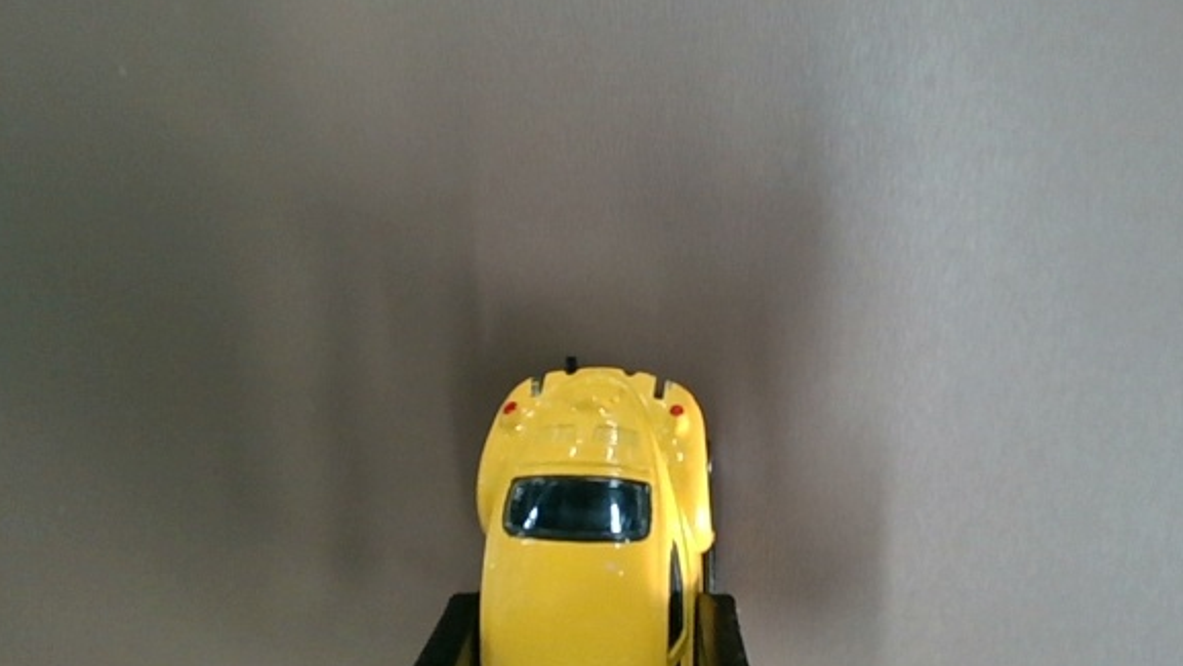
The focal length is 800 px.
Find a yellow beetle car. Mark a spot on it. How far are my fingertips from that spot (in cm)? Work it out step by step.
Where the fingertips would meet: at (590, 637), depth ≈ 16.4 cm
Yellow beetle car: at (595, 496), depth ≈ 13.4 cm
Forward = object depth - fingertip depth = 13.4 - 16.4 = -3.0 cm
Right of the fingertips ≈ 0.3 cm
Down from the fingertips ≈ -3.5 cm
Distance = √(forward² + right² + down²) = √((-3.0)² + 0.3² + (-3.5)²) = 4.6 cm
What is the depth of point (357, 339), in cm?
16.7
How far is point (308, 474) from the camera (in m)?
0.174
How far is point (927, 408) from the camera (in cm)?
15.5
